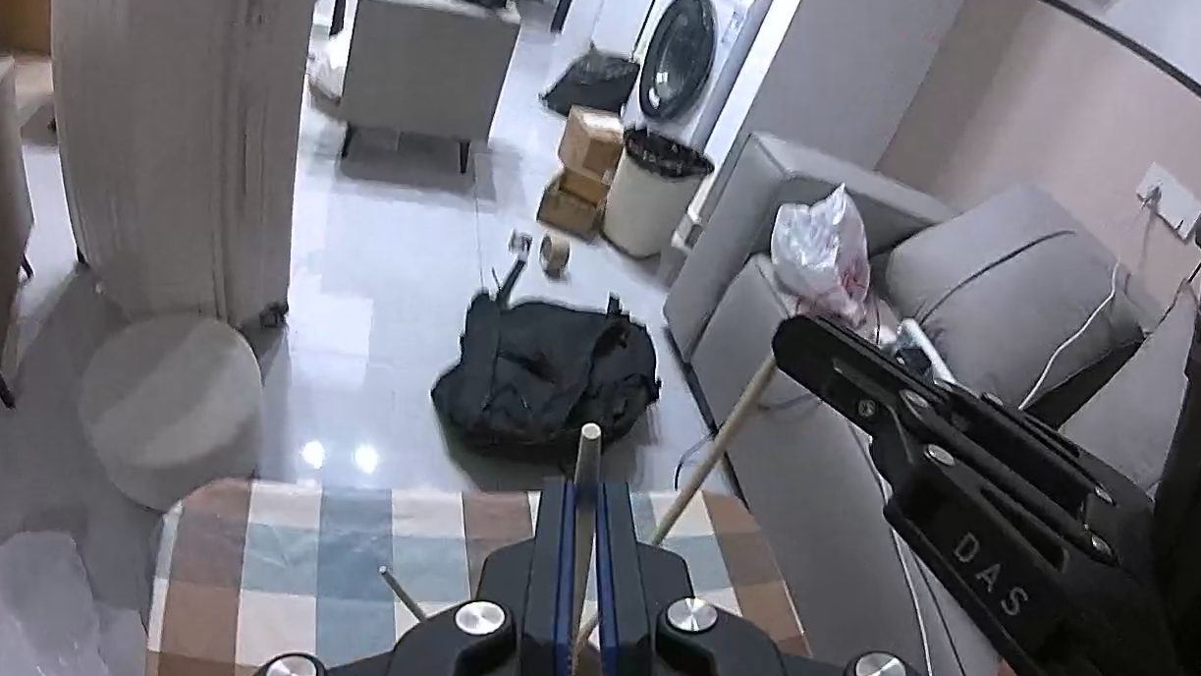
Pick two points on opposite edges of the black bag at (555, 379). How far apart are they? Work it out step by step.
Real span ≈ 35.9 cm
Edge pixels: (460, 337), (640, 417)
Span in the image = √((640 − 460)² + (417 − 337)²) = 197 px
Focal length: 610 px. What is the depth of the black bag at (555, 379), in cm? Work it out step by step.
Depth = focal length × real span / span in the image = 610 × 35.9 / 197 = 111.2 cm
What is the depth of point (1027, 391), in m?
0.85
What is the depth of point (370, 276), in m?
1.23
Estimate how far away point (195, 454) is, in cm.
62.3
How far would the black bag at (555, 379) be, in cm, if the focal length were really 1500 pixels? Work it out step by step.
Depth = focal length × real span / span in the image = 1500 × 35.9 / 197 = 273.4 cm
